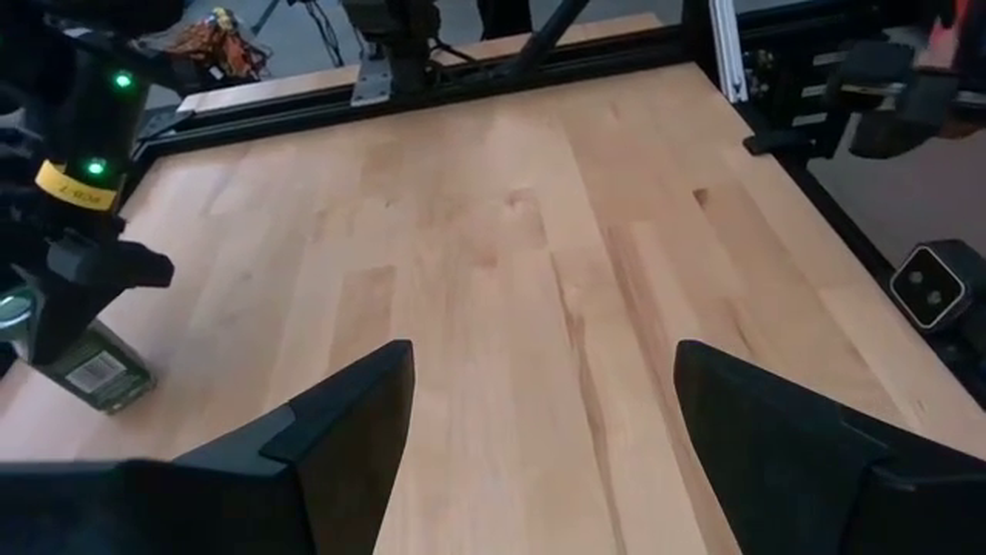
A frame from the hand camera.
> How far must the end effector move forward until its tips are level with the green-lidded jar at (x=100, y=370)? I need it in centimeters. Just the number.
22.8
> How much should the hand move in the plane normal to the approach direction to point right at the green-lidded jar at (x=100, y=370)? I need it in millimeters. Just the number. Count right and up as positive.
(-308, -133)
